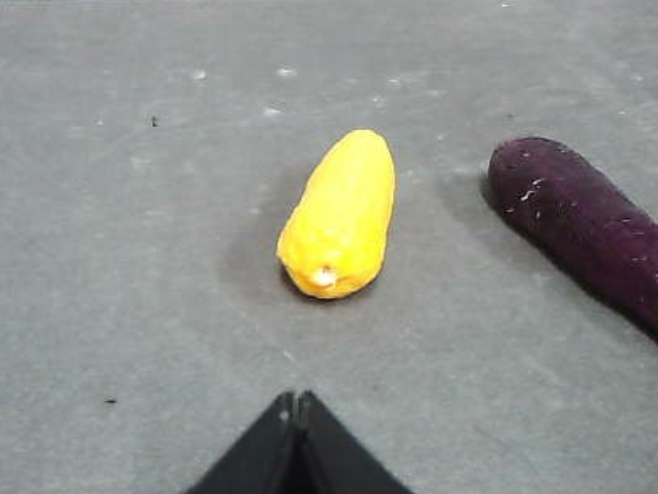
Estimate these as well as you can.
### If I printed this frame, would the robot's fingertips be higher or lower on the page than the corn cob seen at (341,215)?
The robot's fingertips are lower in the frame.

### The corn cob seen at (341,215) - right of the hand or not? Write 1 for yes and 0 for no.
1

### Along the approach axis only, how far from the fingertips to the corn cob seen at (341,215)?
0.181 m from the fingertips.

